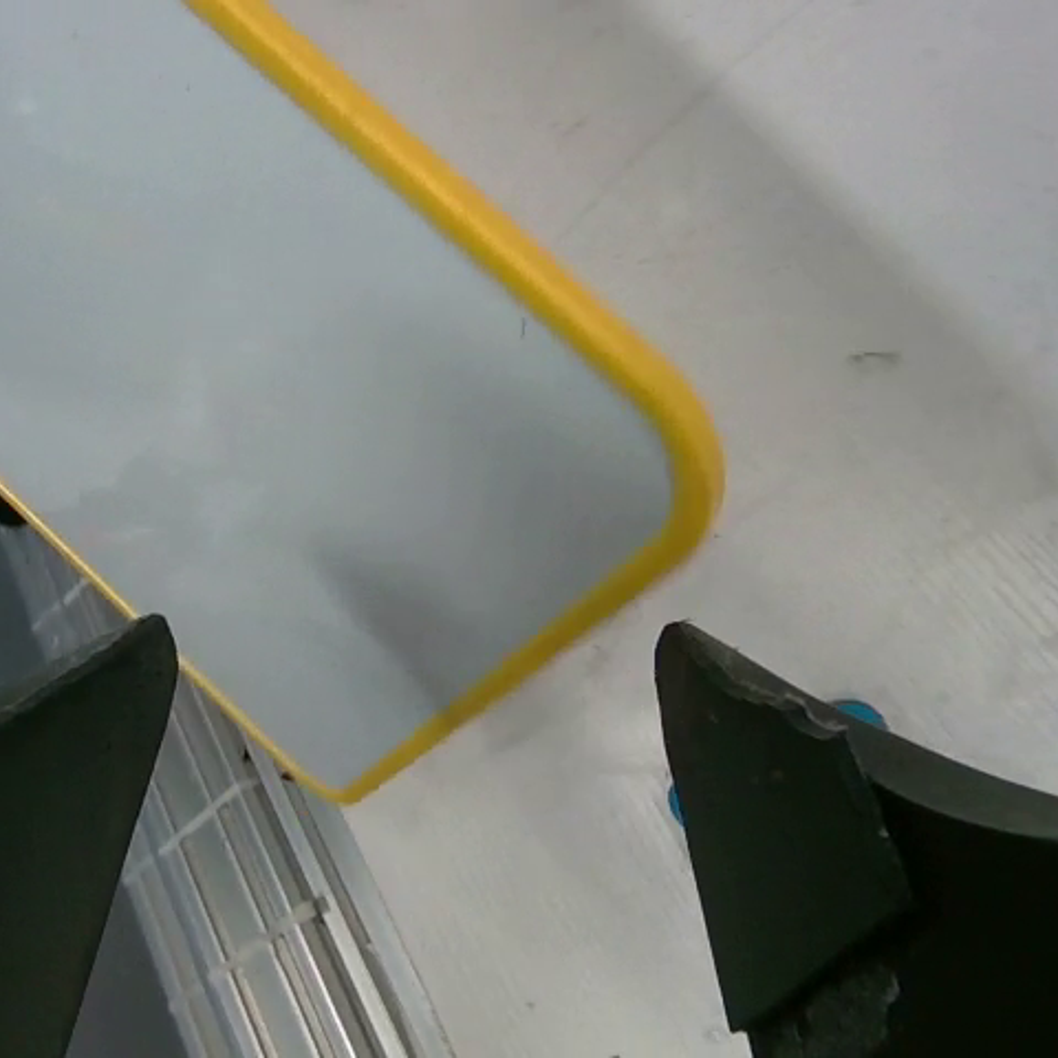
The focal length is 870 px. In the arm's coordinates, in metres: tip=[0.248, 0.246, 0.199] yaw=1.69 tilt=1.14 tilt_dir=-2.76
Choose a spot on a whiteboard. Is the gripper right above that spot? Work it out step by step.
Whiteboard: at (329, 428)
Going straight down, the gripper lands at: (471, 645)
Offset right in the picture ≈ -0.015 m
Offset up in the picture ≈ 0.038 m
Picture right, in the arm's axes = (cos(yaw), sin(yaw)) = (cos(1.69), sin(1.69)) = (-0.119, 0.993)
Picture up, in the arm's axes = (-sin(yaw), cos(yaw)) = (-0.993, -0.119)
Move = offset right * picture right + offset up * picture up = -0.015 * (-0.119, 0.993) + 0.038 * (-0.993, -0.119) = (-0.036, -0.019) m
Goal = tip + move = (0.248, 0.246) + (-0.036, -0.019) = (0.212, 0.227) m
Length of the move = sqrt((-0.036)^2 + (-0.019)^2) = 0.041 m
Lined up (within 0.02 m)? 0.041 >= 0.02, so no
